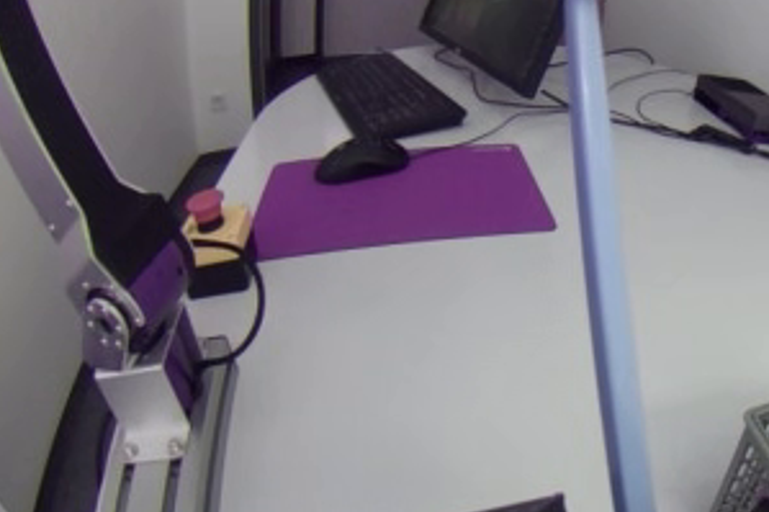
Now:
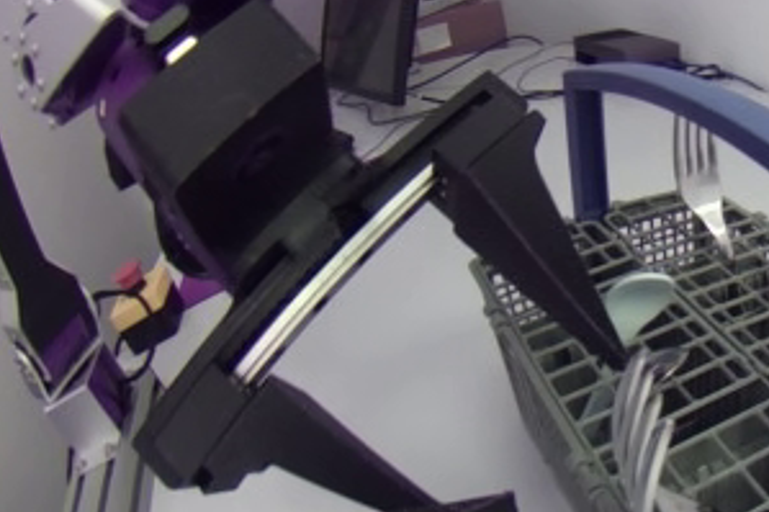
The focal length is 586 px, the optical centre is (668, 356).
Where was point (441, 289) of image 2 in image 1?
[590, 348]
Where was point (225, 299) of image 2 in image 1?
[313, 265]
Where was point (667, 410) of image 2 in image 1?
out of view
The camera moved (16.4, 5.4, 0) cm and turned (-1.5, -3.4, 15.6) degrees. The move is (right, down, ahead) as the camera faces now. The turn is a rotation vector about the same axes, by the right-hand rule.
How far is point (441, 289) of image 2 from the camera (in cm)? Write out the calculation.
Match in image 1: (590, 348)
Lens distortion: too large to triangulate
Depth by eye ≈ 49.0 cm
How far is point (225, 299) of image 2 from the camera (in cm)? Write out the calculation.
Match in image 1: (313, 265)
Lens distortion: too large to triangulate
Depth by eye ≈ 51.7 cm
